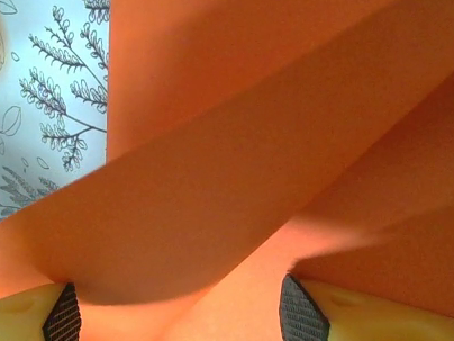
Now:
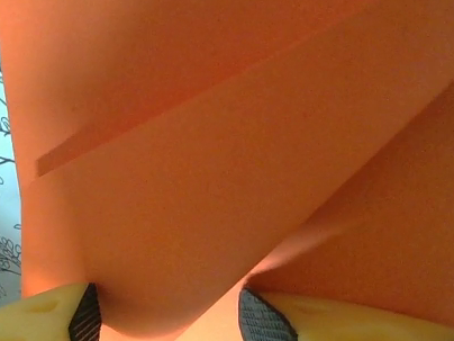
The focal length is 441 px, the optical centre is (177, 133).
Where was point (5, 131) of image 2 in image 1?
[92, 100]
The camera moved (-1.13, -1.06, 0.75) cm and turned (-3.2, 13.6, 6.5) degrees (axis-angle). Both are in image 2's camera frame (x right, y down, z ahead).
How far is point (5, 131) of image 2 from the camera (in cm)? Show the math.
Same point in image 1: (92, 100)
Lens distortion: small
Corrected for the turn = (92, 100) rotated by (3.2, -13.6, -6.5) degrees = (-30, 88)
Parallax in y = 88 - 131 = -43 px
Pixels from centre = 88 - 133 = -45 px
Depth = (focal length * move down - pixels from centre * move ahead) / parallax = (441 * (-1.06) - (-45) * 0.75) / (-43) = (-467.46 - (-33.75)) / (-43) = -433.71 / (-43) = 10.1 cm
